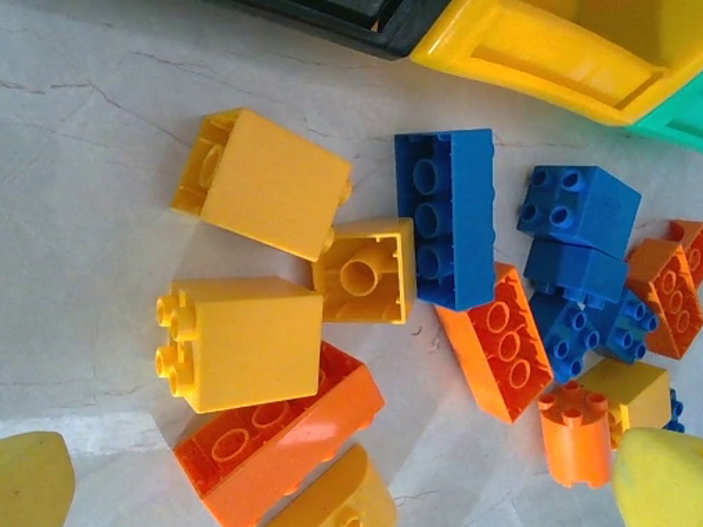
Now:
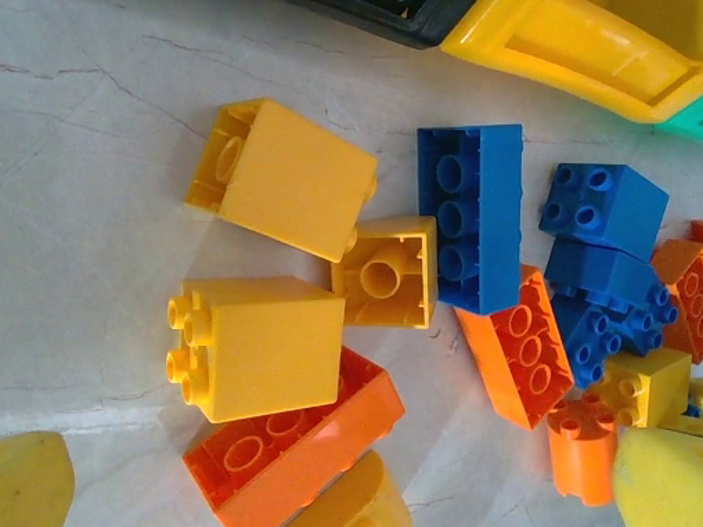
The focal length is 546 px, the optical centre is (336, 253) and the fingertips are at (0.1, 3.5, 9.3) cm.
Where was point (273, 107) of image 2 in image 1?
[250, 116]
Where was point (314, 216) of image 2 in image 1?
[292, 218]
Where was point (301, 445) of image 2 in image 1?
[284, 435]
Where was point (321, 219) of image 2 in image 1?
[298, 221]
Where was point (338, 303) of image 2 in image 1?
[316, 299]
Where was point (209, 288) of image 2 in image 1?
[195, 287]
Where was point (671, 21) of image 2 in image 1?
[635, 29]
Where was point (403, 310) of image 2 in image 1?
[382, 307]
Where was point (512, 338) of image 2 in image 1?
[490, 333]
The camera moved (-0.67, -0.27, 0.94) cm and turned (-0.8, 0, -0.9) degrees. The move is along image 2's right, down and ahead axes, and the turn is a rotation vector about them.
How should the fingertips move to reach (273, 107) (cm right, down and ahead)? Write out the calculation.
Same point in image 1: (250, 116)
Lens distortion: small
Corrected for the turn = (250, 116) rotated by (0.8, 0, 0.9) degrees = (252, 107)
Shift in x = 252 − 273 = -21 px
Pixels from centre = 252 − 336 = -84 px
Depth = (focal length × move right − pixels from centre × move ahead) / shift = (546 × (-0.67) − (-84) × 0.94) / (-21) = (-365.82 − (-78.96)) / (-21) = -286.86 / (-21) = 13.7 cm
Right of the camera = (x − centre x) × depth / focal length = (273 − 336) × 13.7 / 546 = -1.6 cm
Down from the camera = (y − centre y) × depth / focal length = (107 − 253) × 13.7 / 546 = -3.7 cm
Offset = (right, down, depth) − fingertips = (-1.6, -3.7, 13.7) − (0.1, 3.5, 9.3) = (-1.7, -7.2, 4.4) cm
Would the fingertips close on that exact spot? no
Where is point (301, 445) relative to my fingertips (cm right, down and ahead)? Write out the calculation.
Same point in image 1: (284, 435)
Lens distortion: small
Corrected for the turn = (284, 435) rotated by (0.8, 0, 0.9) degrees = (281, 426)
Shift in x = 281 − 301 = -20 px
Pixels from centre = 281 − 336 = -55 px
Depth = (focal length × move right − pixels from centre × move ahead) / shift = (546 × (-0.67) − (-55) × 0.94) / (-20) = (-365.82 − (-51.7)) / (-20) = -314.12 / (-20) = 15.7 cm
Right of the camera = (x − centre x) × depth / focal length = (301 − 336) × 15.7 / 546 = -1.0 cm
Down from the camera = (y − centre y) × depth / focal length = (445 − 253) × 15.7 / 546 = 5.5 cm
Offset = (right, down, depth) − fingertips = (-1.0, 5.5, 15.7) − (0.1, 3.5, 9.3) = (-1.1, 2.0, 6.4) cm
Would the fingertips close on that exact spot? no
